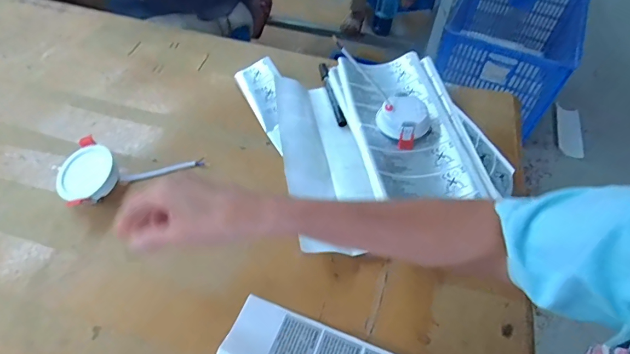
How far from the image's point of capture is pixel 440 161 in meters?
0.51

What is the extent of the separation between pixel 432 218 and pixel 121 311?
0.32m

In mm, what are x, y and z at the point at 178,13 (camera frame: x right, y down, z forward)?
(-414, -495, 1203)

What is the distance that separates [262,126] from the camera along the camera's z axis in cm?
57.6

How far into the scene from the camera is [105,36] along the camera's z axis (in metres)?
0.70

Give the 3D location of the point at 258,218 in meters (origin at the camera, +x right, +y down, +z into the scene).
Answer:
(-0.046, 0.034, 0.322)

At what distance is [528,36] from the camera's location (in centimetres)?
212.5

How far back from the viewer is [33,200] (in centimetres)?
47.8

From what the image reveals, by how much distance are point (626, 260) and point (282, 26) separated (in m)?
2.07

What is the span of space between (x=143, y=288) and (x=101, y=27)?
0.53 meters

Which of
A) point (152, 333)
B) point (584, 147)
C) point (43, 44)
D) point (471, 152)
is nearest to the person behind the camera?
point (152, 333)

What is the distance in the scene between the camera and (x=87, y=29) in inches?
27.84

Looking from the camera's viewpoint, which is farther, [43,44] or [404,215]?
[43,44]

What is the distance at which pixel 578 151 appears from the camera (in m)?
1.75

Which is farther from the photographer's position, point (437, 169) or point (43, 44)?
point (43, 44)

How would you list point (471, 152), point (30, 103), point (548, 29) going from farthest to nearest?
1. point (548, 29)
2. point (30, 103)
3. point (471, 152)

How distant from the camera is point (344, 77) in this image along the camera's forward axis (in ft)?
1.96

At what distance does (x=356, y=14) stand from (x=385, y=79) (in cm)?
143.4

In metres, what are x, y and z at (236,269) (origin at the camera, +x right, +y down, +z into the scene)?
(-0.084, 0.100, 0.428)

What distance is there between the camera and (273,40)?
7.077ft

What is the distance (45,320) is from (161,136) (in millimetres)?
260

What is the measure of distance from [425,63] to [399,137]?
7.04 inches
